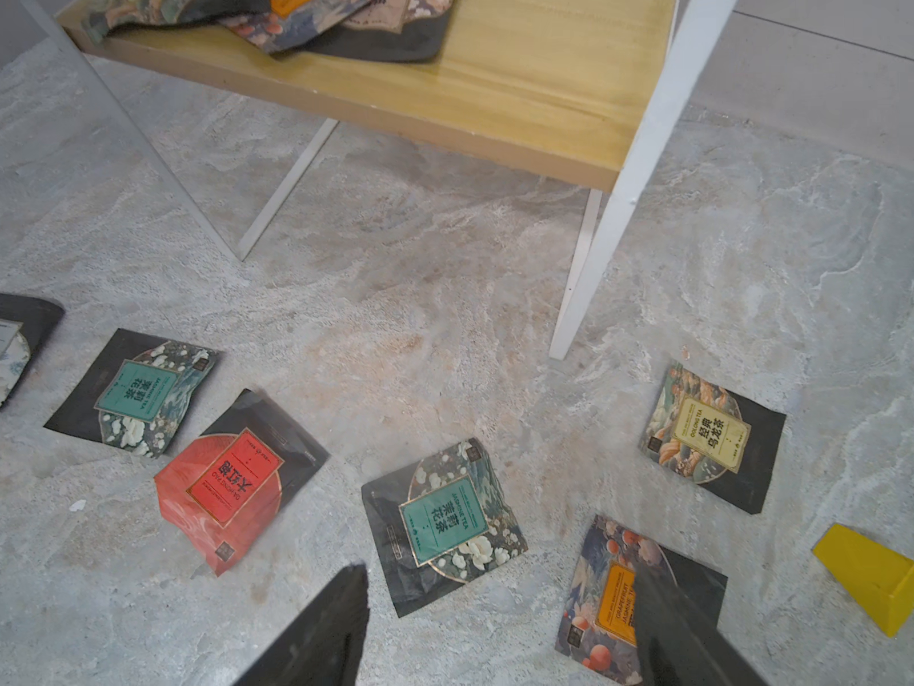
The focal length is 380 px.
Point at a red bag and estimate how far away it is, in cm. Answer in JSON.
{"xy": [234, 481], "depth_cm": 26.1}
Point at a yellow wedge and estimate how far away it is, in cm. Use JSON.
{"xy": [869, 575], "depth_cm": 23.6}
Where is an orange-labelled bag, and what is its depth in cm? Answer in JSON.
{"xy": [613, 601], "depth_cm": 24.0}
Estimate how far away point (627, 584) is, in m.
0.243
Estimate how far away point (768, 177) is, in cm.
40.2
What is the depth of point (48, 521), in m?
0.251
